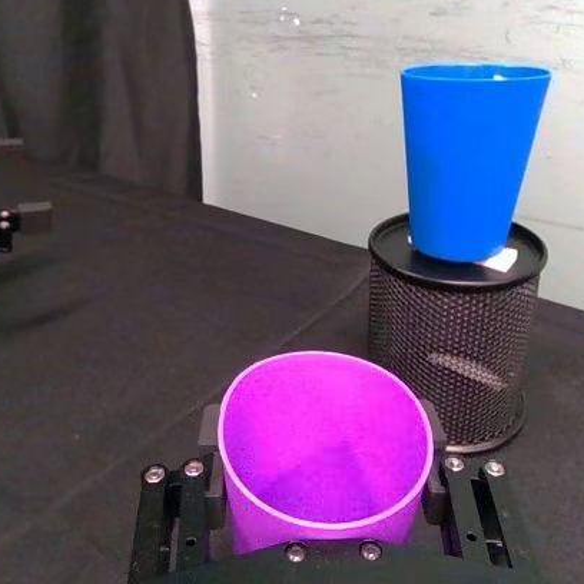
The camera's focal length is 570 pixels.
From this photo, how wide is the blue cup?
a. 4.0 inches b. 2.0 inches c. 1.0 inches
b. 2.0 inches
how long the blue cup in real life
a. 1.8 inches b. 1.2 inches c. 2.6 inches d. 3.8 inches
d. 3.8 inches
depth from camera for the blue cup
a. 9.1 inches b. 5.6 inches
a. 9.1 inches
